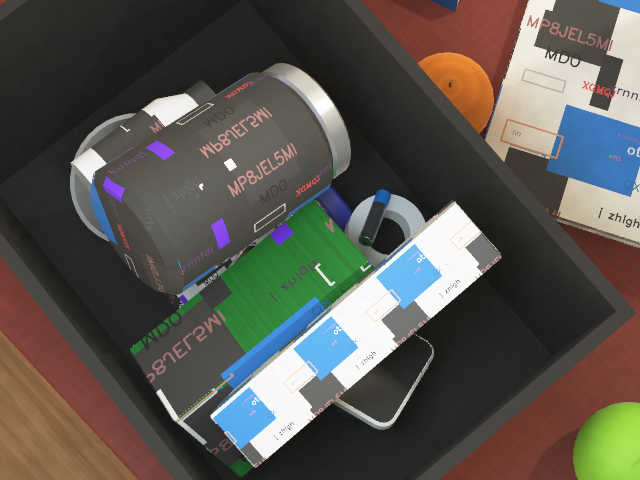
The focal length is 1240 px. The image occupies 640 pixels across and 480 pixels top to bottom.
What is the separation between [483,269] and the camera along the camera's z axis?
0.69 metres

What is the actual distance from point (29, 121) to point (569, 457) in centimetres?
45.9

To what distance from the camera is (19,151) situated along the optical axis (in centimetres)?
92.0

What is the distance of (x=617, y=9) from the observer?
0.96 m

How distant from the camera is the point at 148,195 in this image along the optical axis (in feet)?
2.23

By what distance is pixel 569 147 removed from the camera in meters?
0.93

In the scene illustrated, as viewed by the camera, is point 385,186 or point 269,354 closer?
point 269,354

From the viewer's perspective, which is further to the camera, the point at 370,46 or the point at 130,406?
the point at 370,46

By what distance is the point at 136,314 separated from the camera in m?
0.93

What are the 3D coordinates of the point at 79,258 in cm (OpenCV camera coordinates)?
(-18.1, 1.4, 93.4)

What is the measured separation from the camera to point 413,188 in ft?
3.04

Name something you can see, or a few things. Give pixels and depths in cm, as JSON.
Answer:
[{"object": "jar", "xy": [220, 176], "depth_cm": 69.6}]

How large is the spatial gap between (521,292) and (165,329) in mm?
250

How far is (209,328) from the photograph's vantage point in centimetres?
77.5

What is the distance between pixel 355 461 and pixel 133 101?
1.058 ft

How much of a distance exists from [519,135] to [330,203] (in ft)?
0.54

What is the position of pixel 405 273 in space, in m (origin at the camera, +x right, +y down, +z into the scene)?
(0.048, 0.019, 0.695)

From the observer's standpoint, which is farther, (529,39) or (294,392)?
(529,39)
